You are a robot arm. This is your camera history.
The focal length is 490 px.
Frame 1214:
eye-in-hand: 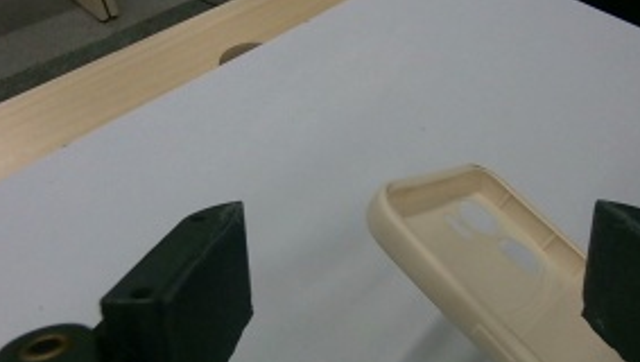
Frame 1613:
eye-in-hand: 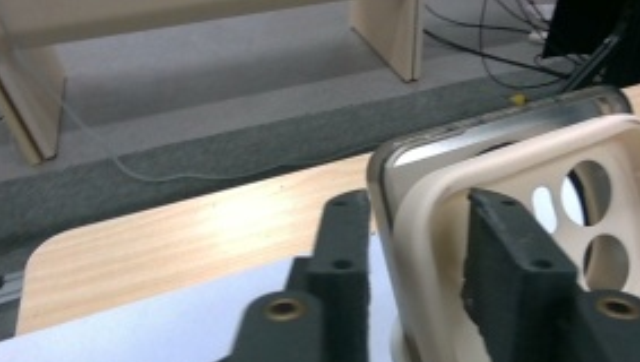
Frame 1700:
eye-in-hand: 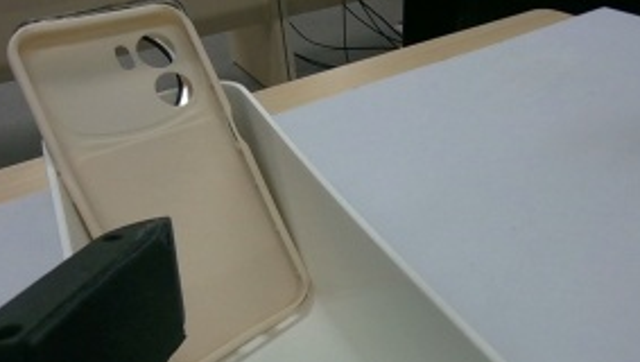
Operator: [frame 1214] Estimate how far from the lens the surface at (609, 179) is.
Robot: about 11.0 inches
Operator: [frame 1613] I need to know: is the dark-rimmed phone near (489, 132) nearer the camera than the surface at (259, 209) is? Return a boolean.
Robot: true
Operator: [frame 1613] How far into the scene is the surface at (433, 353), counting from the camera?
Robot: about 3.5 inches
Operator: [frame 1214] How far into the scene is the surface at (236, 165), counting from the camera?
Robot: about 11.9 inches
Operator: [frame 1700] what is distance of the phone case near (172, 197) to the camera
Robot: about 9.7 inches
